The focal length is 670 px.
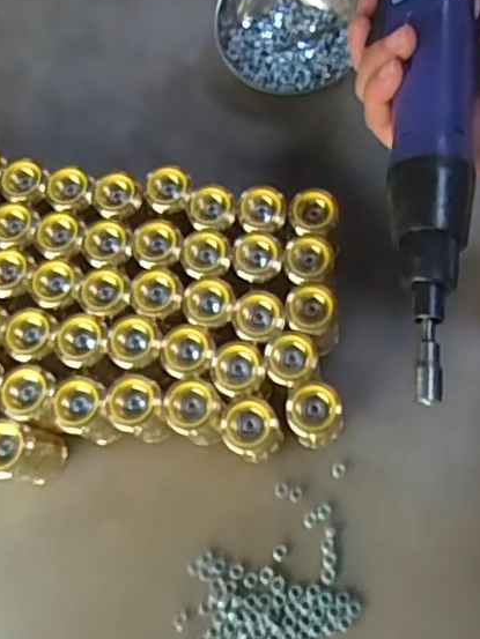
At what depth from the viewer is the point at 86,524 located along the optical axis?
17.23 inches

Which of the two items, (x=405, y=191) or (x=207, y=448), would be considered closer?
(x=405, y=191)

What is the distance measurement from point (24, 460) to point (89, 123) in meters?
0.27

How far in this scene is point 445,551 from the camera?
40.2 centimetres

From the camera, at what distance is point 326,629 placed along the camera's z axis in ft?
1.31

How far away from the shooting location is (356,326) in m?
0.46

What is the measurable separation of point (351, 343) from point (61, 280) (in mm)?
193

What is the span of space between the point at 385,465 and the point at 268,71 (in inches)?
11.48

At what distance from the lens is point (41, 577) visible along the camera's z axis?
0.43m

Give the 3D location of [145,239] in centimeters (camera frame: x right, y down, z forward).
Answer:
(-5.7, -5.1, 42.1)

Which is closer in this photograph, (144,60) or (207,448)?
(207,448)

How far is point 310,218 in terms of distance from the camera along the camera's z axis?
426 mm

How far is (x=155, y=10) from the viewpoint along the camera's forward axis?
53.9 centimetres

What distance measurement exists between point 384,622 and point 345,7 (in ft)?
1.40

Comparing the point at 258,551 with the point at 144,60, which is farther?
the point at 144,60

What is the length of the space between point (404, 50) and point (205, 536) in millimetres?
304

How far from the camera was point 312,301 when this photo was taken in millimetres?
405

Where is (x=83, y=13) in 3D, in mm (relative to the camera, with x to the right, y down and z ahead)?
(-128, -256, 554)

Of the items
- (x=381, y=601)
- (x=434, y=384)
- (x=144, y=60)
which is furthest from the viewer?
(x=144, y=60)

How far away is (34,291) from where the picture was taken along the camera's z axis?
42.3 cm

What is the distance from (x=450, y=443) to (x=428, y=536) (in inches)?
2.25

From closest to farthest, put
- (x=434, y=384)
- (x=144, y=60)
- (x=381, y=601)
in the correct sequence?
(x=434, y=384), (x=381, y=601), (x=144, y=60)

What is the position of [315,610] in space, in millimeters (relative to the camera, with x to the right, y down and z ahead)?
(46, 169, 404)
